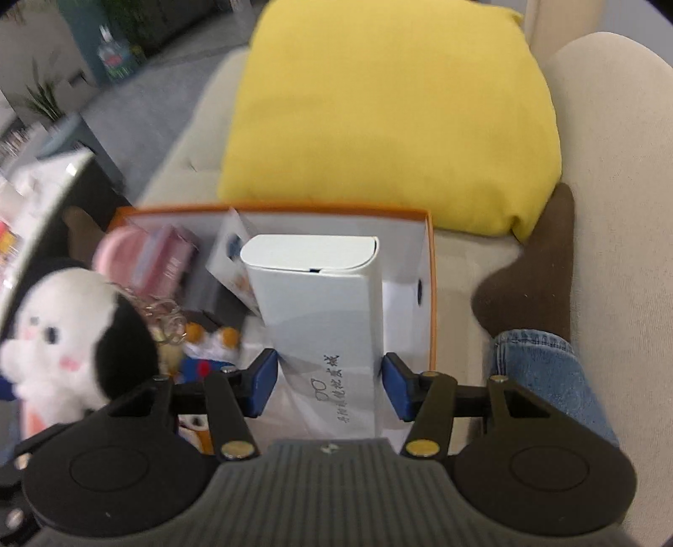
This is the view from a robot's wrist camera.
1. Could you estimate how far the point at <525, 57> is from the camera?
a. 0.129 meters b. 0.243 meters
b.
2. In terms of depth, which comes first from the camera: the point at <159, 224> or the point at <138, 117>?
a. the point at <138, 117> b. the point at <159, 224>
b.
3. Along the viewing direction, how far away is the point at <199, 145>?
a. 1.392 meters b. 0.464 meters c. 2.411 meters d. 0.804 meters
b.
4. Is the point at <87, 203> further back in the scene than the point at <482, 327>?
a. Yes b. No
a.
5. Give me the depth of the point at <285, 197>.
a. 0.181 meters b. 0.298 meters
b.
